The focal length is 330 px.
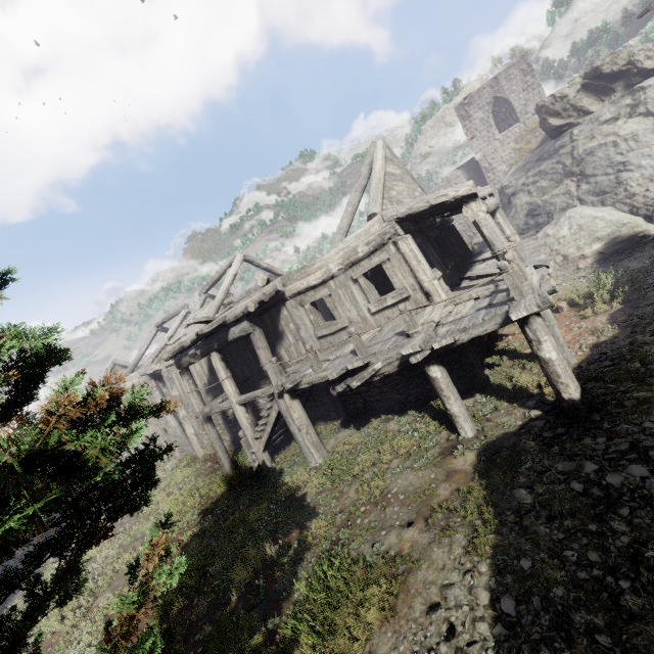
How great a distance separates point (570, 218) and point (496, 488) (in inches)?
520

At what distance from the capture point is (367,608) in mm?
4789

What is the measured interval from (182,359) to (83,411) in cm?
1121

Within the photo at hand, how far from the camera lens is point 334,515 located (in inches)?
296

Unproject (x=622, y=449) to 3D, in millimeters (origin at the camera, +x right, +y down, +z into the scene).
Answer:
(4633, 1912, 5121)

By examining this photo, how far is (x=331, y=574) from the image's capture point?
17.0 feet

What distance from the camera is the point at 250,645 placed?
5.39 meters

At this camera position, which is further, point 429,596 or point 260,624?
point 260,624

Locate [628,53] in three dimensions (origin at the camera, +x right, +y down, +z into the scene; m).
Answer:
(12.16, -11.00, 13.16)

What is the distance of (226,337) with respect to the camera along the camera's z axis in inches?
425

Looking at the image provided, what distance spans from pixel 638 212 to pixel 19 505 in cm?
1837

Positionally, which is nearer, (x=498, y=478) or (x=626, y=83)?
(x=498, y=478)

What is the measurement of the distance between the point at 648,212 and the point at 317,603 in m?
16.7

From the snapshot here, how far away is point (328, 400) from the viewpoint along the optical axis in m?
12.1

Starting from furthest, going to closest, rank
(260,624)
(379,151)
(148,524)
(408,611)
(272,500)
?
(148,524)
(379,151)
(272,500)
(260,624)
(408,611)

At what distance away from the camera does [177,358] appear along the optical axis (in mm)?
12664

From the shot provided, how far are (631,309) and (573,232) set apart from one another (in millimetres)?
6317

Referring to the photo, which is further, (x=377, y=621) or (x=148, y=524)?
(x=148, y=524)

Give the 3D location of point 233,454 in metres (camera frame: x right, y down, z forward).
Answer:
(-4.37, 5.94, 15.27)

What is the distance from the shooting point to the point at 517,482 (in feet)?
18.6

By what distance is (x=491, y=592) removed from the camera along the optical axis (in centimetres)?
432

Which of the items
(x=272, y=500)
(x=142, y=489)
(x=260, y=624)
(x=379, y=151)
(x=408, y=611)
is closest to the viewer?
(x=142, y=489)

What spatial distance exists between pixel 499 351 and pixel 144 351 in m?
23.4
